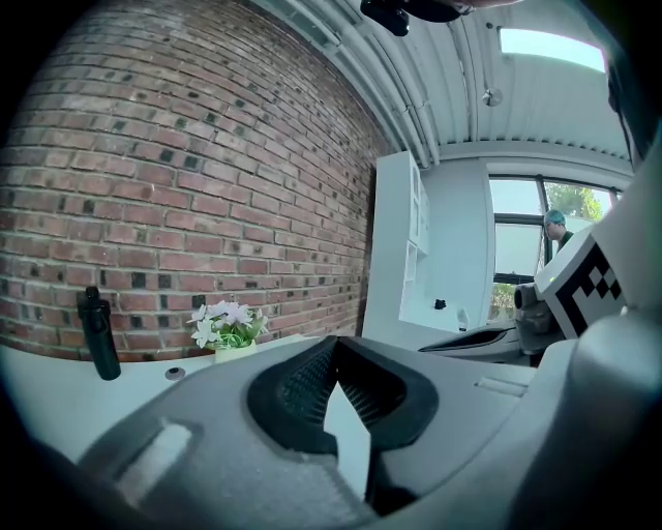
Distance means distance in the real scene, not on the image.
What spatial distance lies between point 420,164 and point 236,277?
7.890ft

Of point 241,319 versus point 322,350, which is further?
point 241,319

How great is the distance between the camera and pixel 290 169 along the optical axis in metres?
0.57

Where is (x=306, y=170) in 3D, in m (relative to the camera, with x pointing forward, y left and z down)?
(0.638, 0.120, -0.421)

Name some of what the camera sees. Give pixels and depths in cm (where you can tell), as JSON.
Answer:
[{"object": "flowers", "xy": [227, 326], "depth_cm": 33.5}, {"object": "bottle", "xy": [99, 332]}]

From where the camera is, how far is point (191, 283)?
0.36 meters

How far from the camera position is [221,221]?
412 mm

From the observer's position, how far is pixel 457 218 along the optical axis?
5.291 ft

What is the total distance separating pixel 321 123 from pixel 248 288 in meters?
0.88

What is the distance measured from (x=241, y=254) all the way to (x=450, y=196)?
7.660 ft

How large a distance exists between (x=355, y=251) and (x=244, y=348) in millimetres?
811

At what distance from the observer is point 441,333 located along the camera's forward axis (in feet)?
2.38

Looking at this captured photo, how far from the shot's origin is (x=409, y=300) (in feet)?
3.56

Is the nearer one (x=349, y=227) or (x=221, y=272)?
(x=221, y=272)

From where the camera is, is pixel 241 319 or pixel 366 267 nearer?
pixel 241 319

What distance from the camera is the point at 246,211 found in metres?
0.47

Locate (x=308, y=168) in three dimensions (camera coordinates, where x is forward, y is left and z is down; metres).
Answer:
(0.647, 0.112, -0.437)

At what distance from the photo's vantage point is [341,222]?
34.21 inches
